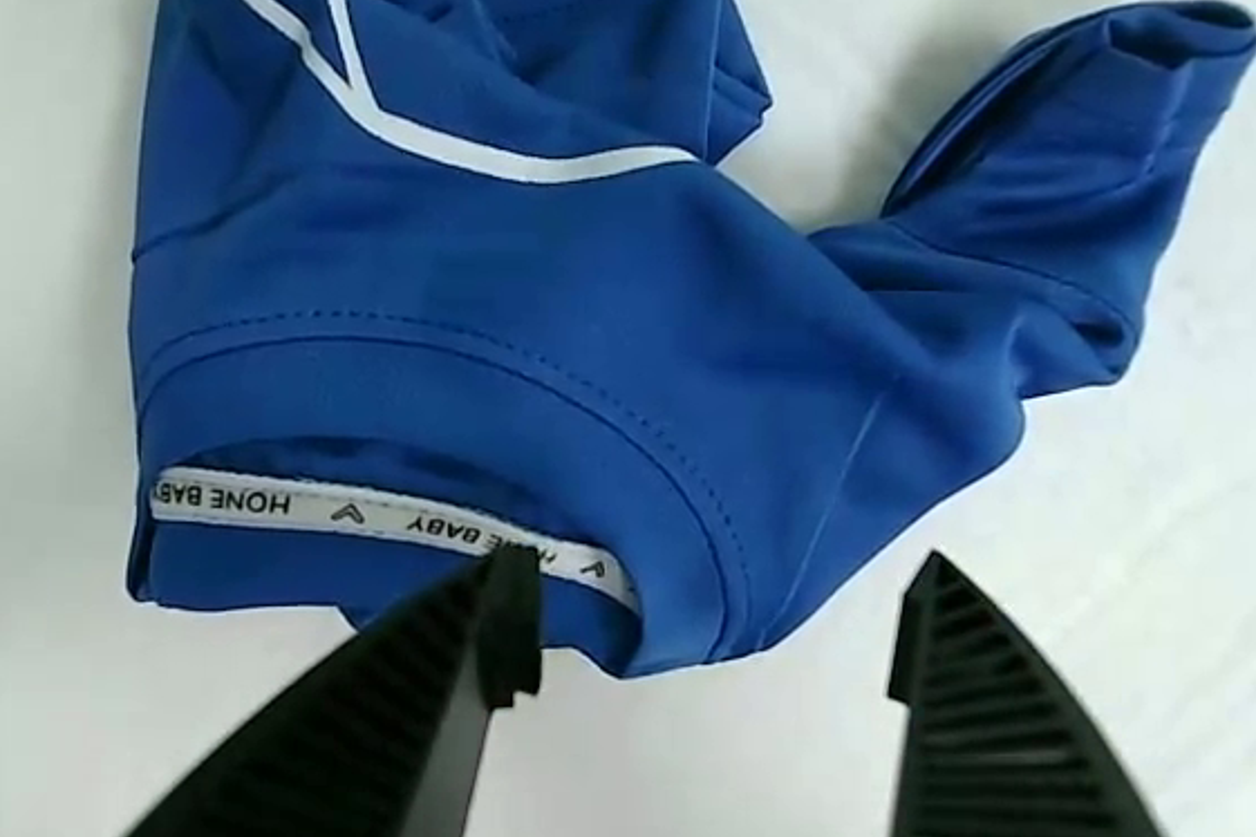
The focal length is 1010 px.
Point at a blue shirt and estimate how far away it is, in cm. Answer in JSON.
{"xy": [540, 303], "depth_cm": 17.2}
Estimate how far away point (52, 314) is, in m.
0.221
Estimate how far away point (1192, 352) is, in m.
0.198
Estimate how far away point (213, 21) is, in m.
0.178
